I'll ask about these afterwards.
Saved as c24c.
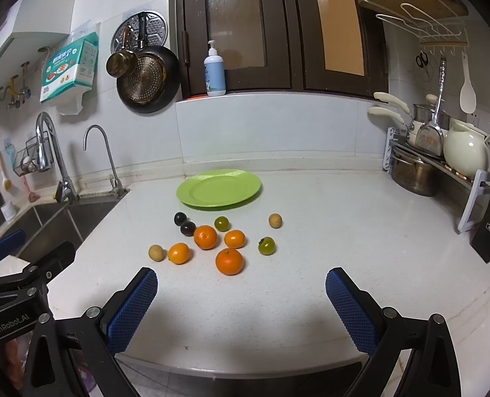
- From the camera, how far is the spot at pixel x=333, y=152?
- 62.4 cm
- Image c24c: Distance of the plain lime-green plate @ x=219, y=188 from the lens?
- 53.9 cm
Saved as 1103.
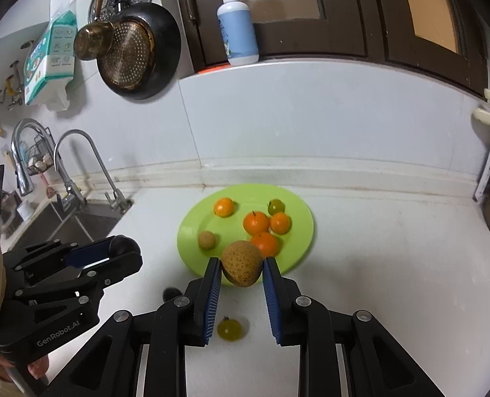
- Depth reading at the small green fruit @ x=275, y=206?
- 33.0 cm
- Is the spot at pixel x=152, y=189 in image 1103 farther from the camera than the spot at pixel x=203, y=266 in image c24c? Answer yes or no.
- Yes
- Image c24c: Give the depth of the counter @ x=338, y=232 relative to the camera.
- 35.5 cm
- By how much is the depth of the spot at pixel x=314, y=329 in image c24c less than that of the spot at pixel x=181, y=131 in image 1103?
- 21.3 cm
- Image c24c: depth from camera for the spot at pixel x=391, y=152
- 55.4 cm
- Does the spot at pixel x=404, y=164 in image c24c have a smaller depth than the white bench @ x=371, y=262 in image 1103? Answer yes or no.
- No
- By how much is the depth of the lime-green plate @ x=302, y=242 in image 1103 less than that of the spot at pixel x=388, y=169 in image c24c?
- 33.0 cm
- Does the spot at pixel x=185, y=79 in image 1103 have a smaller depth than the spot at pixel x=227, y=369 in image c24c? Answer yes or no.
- No
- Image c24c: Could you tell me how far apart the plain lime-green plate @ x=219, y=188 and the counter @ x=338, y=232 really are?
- 32.0 cm
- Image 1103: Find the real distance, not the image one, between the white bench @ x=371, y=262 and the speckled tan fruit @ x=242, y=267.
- 23.2 cm
